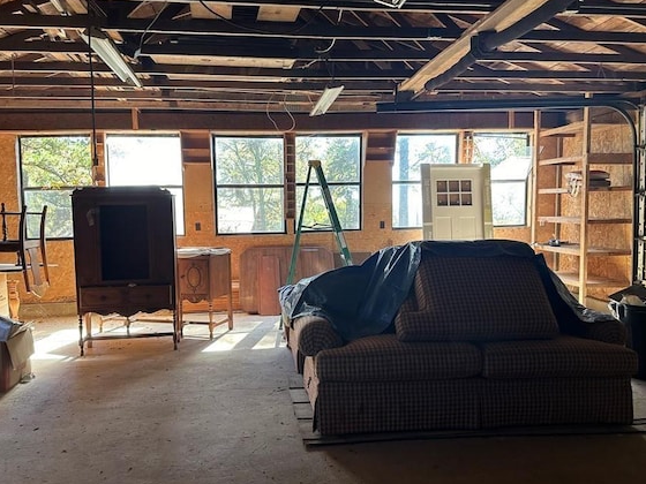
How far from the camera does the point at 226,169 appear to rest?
6899 mm

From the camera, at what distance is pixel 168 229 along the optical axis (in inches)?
185

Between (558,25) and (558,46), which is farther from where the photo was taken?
(558,46)

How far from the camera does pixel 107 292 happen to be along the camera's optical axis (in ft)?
15.2

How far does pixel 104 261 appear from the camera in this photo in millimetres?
4692

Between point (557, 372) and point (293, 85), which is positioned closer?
point (557, 372)

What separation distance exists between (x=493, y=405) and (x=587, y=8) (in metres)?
2.56

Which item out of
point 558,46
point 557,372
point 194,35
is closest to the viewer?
point 557,372

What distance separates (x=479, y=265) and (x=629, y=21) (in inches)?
99.3

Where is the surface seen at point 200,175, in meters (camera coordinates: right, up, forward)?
(-1.62, 0.87, 6.78)

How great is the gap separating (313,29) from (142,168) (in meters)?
3.86

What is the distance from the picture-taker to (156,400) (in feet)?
11.8

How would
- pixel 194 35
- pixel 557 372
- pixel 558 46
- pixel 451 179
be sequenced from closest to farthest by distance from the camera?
1. pixel 557 372
2. pixel 194 35
3. pixel 558 46
4. pixel 451 179

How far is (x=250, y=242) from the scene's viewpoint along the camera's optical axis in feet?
22.8

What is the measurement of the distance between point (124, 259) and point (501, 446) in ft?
11.6

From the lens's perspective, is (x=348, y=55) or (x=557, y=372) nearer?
(x=557, y=372)

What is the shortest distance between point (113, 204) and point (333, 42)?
238 cm

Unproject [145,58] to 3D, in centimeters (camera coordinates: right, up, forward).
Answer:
(-155, 161, 452)

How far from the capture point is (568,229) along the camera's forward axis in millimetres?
7230

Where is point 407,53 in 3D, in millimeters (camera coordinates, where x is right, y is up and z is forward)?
(740, 1651, 4576)

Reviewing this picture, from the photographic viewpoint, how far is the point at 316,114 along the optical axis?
6.37 metres

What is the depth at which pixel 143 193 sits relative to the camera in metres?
4.63

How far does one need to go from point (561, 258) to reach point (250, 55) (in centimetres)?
535
